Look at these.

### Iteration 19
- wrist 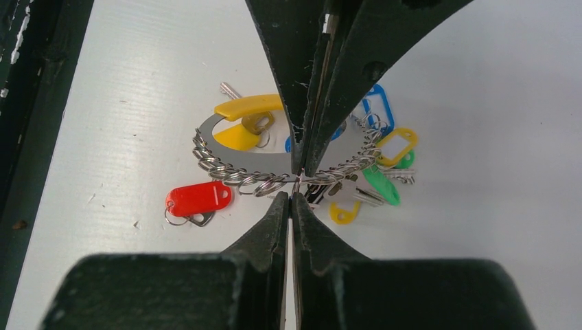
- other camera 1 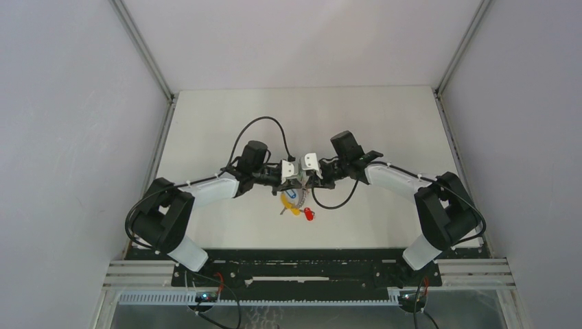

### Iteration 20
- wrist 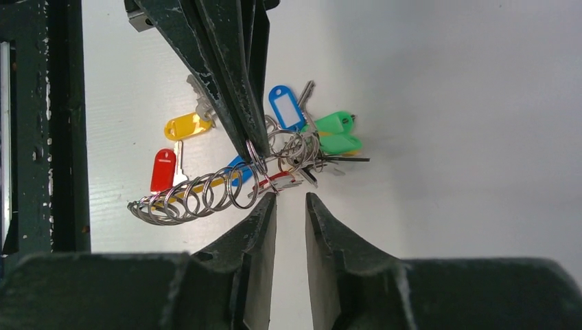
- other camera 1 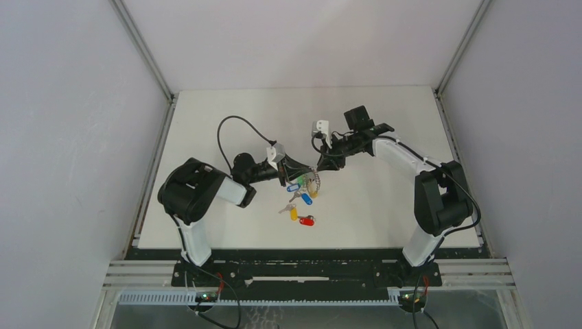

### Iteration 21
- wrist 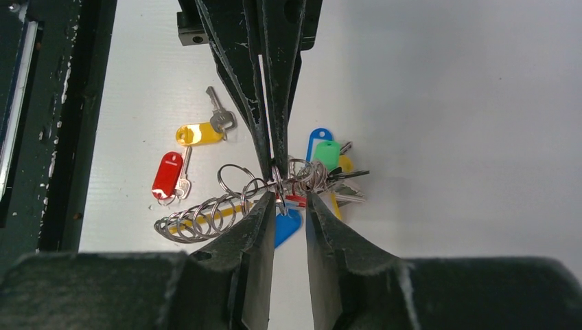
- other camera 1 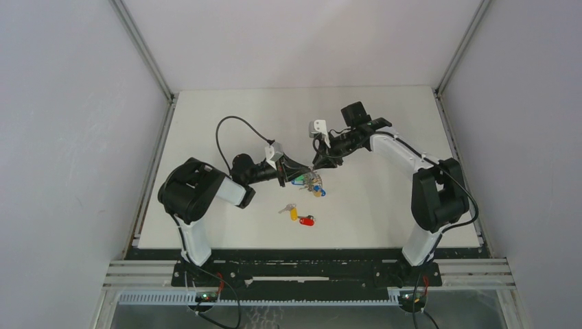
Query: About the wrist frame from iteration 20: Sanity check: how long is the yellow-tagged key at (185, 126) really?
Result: 4.3 cm
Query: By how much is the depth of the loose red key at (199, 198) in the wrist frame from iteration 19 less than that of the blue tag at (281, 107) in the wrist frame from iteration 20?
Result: 5.0 cm
